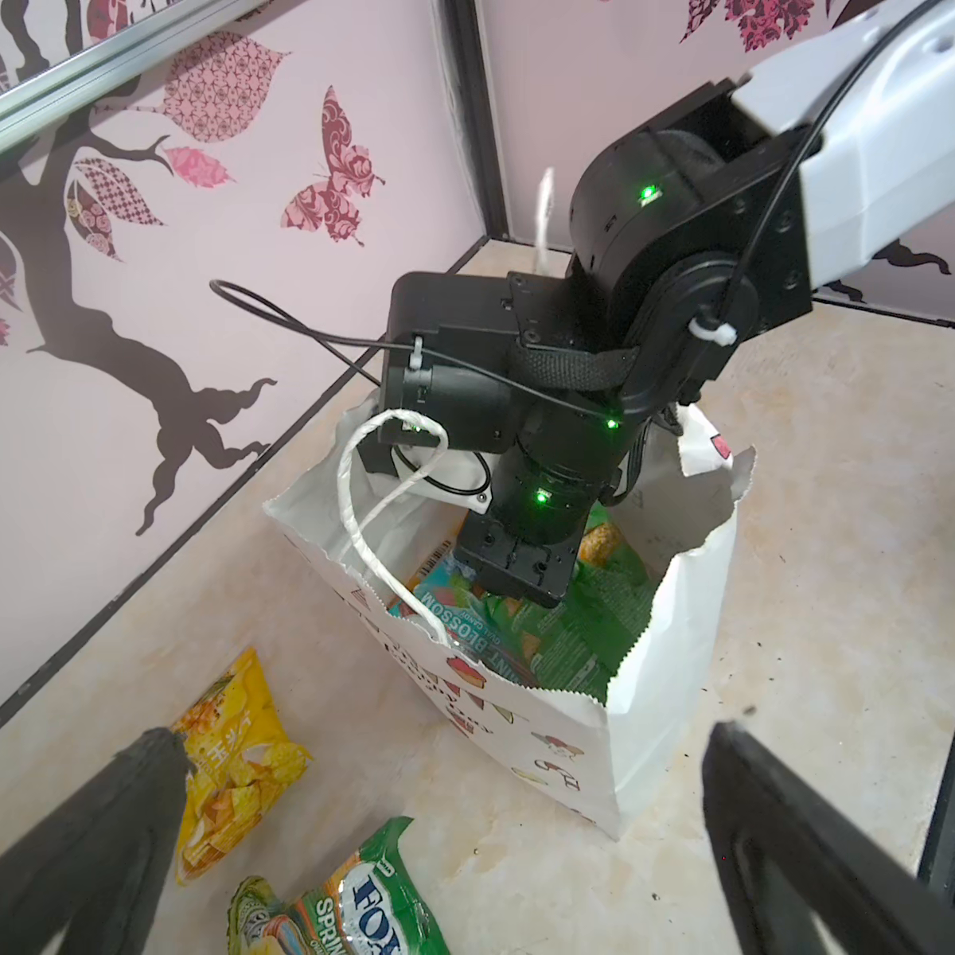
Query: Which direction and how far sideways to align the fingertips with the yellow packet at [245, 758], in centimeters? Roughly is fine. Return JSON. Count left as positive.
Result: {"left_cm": 16}
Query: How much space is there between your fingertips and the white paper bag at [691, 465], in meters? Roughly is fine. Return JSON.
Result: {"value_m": 0.22}
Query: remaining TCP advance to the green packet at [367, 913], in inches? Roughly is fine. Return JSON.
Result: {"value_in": 5}
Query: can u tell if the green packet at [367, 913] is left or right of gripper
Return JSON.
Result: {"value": "left"}
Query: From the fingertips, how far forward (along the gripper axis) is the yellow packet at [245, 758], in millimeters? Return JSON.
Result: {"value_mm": 237}
